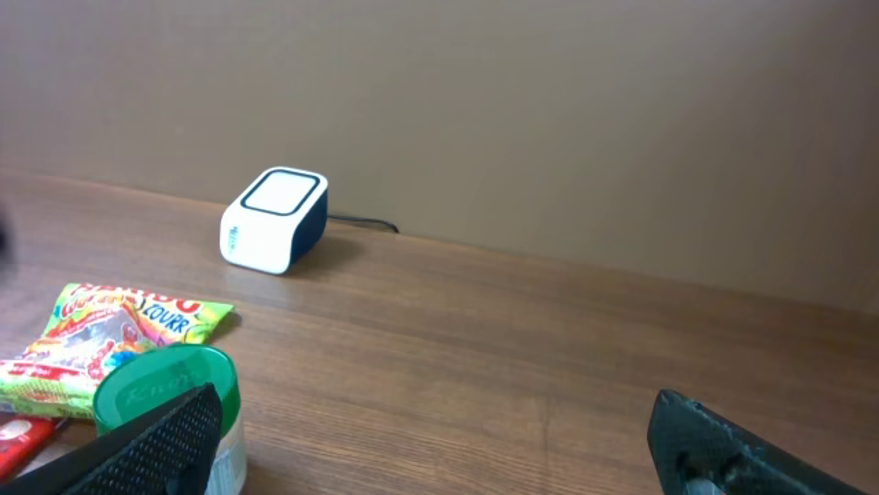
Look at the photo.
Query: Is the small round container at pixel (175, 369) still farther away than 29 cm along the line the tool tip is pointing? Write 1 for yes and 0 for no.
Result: 0
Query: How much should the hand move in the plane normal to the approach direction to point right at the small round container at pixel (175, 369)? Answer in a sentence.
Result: Go 14.1 cm to the left and 8.8 cm down.
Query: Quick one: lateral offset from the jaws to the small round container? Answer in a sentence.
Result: It comes to 14.1 cm to the left.
